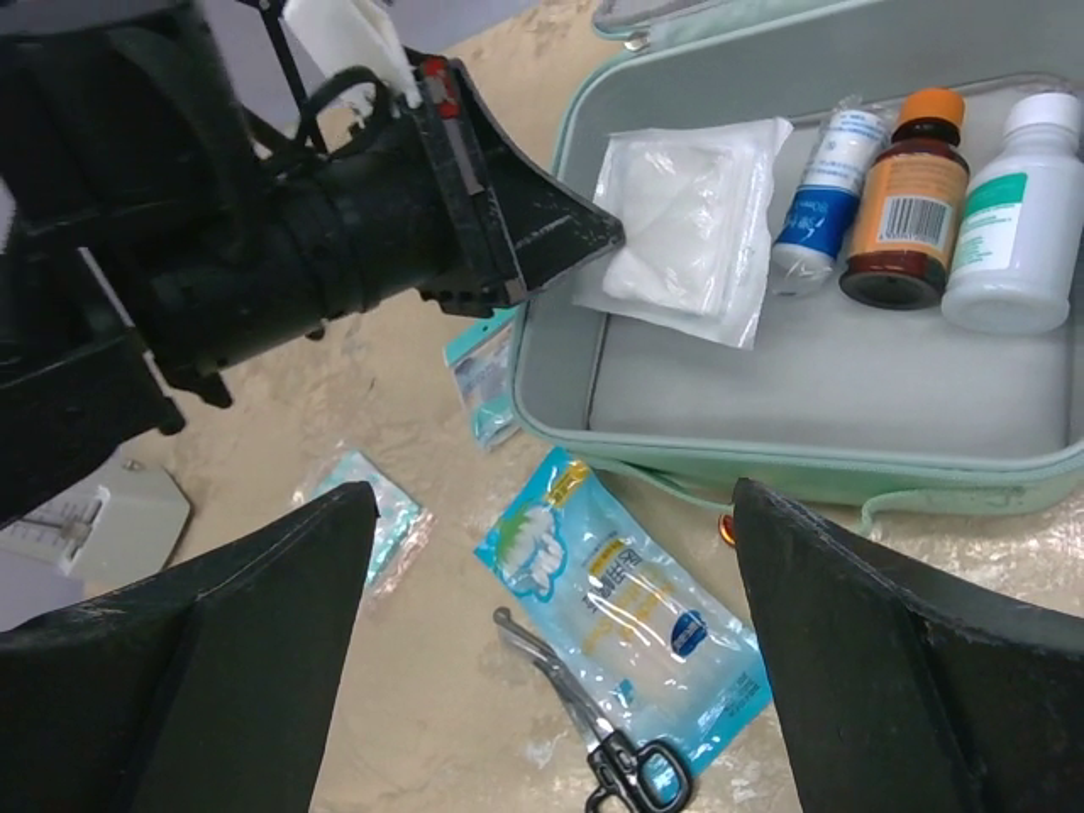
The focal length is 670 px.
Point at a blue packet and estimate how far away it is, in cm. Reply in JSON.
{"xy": [625, 591], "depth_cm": 34.7}
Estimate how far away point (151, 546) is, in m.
0.578
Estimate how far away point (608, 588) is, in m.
0.352
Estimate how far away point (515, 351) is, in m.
0.347
